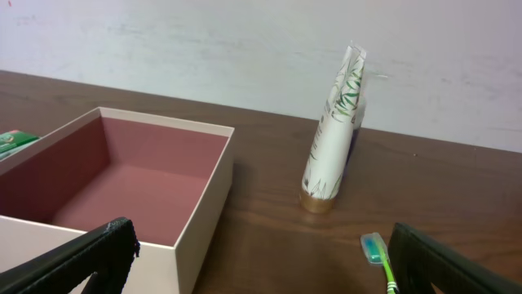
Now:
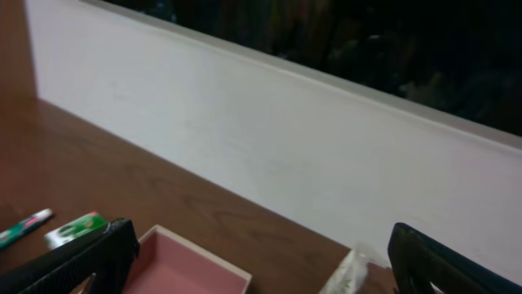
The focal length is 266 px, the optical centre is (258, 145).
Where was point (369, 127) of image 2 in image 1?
out of view
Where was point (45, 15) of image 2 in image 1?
out of view
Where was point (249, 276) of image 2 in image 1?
[230, 131]
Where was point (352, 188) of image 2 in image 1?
[325, 47]
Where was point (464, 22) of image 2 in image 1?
out of view
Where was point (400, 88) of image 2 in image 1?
out of view
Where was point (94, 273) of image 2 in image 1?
on the gripper
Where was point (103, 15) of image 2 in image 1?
out of view
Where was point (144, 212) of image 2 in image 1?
hidden
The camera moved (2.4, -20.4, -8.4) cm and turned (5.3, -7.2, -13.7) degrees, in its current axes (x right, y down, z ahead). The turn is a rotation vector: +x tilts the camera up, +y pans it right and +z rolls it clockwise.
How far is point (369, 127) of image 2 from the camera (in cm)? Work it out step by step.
In image 1: out of view, so can't triangulate
Estimated depth ≈ 55.6 cm
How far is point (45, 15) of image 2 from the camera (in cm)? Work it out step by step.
In image 1: out of view, so can't triangulate
Estimated depth ≈ 80.1 cm
